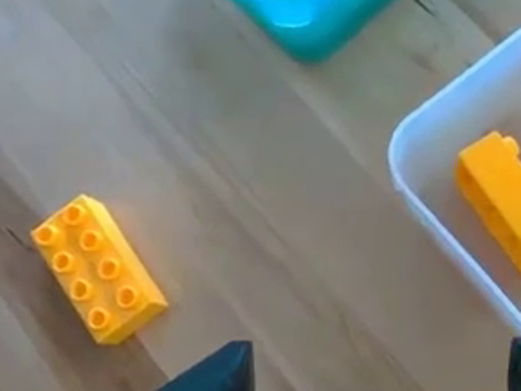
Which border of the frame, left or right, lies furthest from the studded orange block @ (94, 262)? Right
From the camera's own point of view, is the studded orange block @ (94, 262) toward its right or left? Left
